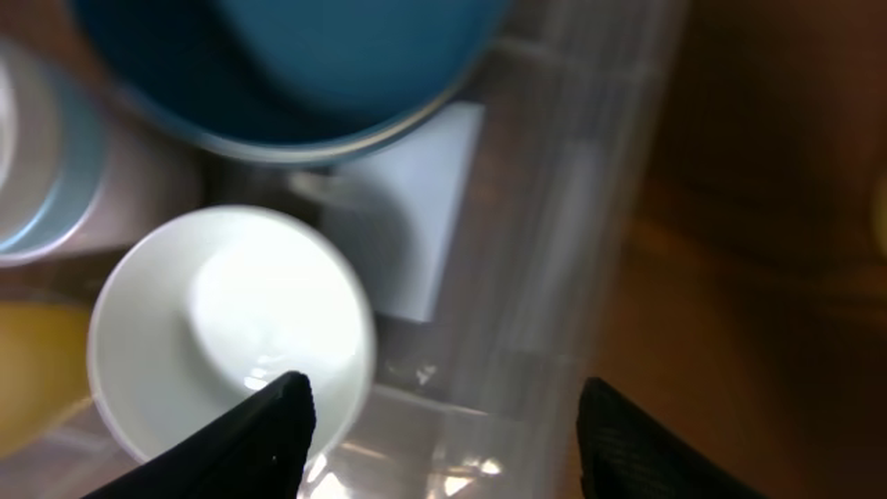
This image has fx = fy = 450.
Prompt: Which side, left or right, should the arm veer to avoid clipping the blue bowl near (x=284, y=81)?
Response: right

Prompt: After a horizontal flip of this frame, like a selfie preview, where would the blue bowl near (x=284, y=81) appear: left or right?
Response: right

